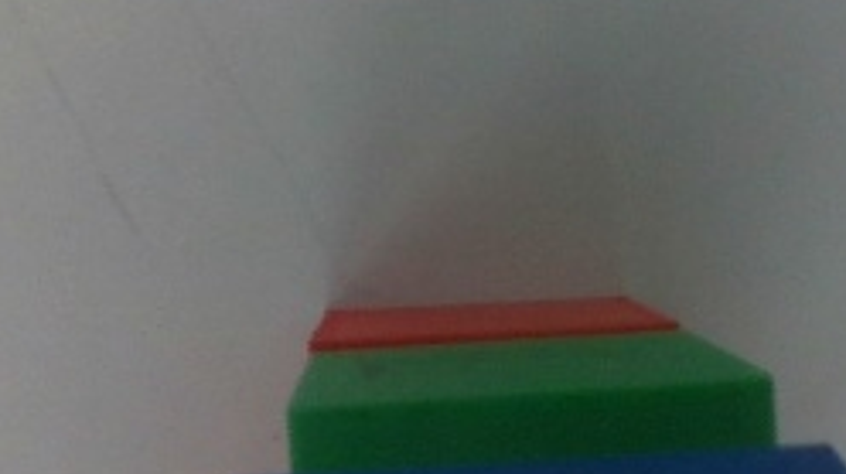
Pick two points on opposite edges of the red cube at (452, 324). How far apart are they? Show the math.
Physical size ≈ 5.4 cm
Edges: (314, 331), (662, 315)
Size in pixels = √((662 - 314)² + (331 - 315)²) = 348 px
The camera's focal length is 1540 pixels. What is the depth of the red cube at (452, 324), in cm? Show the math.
Depth = focal length × physical size / size in pixels = 1540 × 5.4 / 348 = 23.9 cm
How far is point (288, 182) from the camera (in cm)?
25.1
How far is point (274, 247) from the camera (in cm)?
25.2
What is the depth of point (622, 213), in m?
0.26
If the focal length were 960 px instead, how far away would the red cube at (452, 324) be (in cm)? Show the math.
Depth = focal length × physical size / size in pixels = 960 × 5.4 / 348 = 14.9 cm
